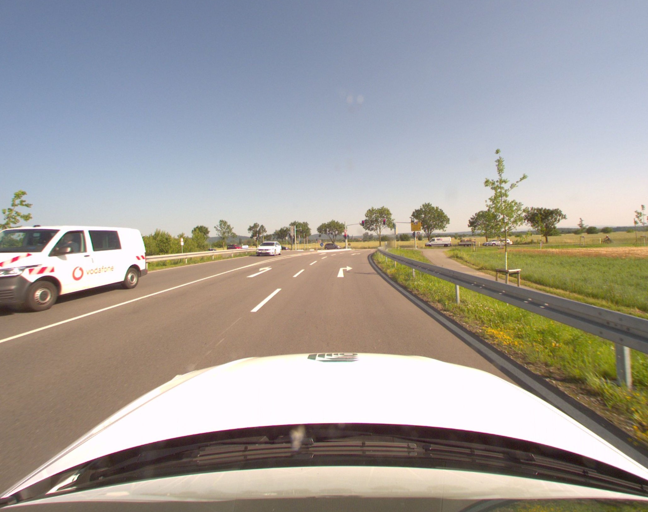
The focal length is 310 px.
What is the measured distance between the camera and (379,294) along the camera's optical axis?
27.1 feet

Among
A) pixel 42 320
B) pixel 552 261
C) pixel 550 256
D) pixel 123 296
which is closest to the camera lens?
pixel 42 320

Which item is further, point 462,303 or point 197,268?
point 197,268

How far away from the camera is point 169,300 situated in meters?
7.98

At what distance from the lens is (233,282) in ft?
36.6

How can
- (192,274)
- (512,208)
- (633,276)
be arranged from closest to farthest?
1. (512,208)
2. (192,274)
3. (633,276)

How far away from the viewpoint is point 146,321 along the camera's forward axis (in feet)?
19.4

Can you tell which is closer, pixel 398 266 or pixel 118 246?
pixel 118 246

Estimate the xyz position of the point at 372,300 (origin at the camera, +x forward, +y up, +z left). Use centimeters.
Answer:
(748, -106, -118)

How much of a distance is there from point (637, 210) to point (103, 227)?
222 feet

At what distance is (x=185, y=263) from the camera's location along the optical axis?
2037cm

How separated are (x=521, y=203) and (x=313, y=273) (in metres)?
8.42

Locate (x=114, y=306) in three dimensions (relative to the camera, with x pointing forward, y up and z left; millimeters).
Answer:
(7371, -1154, 4933)

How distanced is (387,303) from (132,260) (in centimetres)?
812

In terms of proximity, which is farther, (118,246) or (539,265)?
(539,265)

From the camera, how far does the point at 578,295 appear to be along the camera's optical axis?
54.5 ft

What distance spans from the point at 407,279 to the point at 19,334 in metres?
9.01

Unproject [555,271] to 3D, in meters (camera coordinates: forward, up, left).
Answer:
(22.78, -1.14, -17.31)

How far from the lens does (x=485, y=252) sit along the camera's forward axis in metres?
46.0

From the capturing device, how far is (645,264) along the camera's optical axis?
967 inches

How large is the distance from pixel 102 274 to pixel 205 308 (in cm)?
394

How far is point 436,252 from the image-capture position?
49036 millimetres

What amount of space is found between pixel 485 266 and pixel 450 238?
43.0 m
